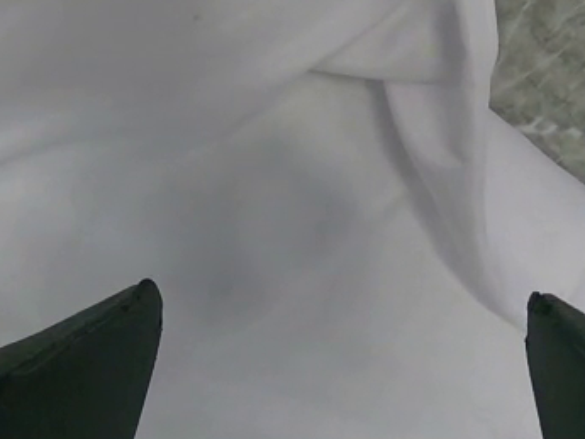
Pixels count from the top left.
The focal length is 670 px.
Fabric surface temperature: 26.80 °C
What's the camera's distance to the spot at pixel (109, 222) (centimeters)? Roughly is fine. About 24 cm.
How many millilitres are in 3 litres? 3000 mL
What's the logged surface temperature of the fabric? 26.80 °C
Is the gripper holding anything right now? Nothing visible between the fingers
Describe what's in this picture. A wrinkled white cloth with a fold on the right fills most of the view, with two dark gripper fingers at the bottom corners and a patch of mottled grey-green surface at the top right.
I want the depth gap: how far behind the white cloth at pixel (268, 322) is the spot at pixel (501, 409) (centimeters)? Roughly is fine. About 5 cm.
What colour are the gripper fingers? They're a very dark grey, close to black.
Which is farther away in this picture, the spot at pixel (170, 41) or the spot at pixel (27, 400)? The spot at pixel (170, 41).
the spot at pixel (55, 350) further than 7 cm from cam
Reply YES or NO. YES.
